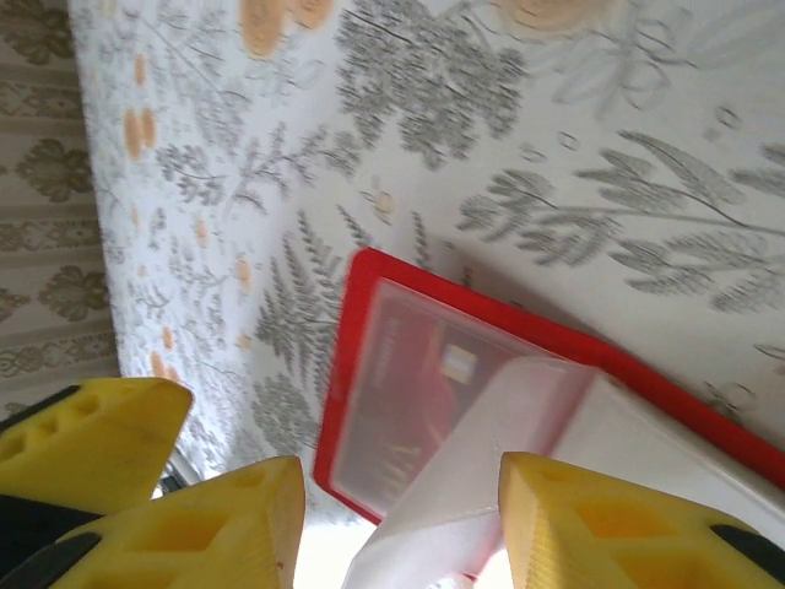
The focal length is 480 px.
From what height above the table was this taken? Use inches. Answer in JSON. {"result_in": 4.7}
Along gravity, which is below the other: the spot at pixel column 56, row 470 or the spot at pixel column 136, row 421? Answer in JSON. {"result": "spot at pixel column 136, row 421"}
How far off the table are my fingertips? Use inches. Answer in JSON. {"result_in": 2.5}
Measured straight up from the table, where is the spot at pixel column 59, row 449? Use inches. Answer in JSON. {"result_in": 4.1}
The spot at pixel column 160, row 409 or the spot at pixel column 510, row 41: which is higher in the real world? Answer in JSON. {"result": "spot at pixel column 160, row 409"}
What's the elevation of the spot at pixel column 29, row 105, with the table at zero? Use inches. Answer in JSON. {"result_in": 1.3}
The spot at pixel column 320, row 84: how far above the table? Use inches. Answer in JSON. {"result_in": 0.0}
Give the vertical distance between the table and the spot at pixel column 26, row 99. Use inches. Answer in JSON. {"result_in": 1.4}
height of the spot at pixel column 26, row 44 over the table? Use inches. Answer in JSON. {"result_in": 1.0}
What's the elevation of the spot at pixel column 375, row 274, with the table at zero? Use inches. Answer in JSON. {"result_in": 1.2}
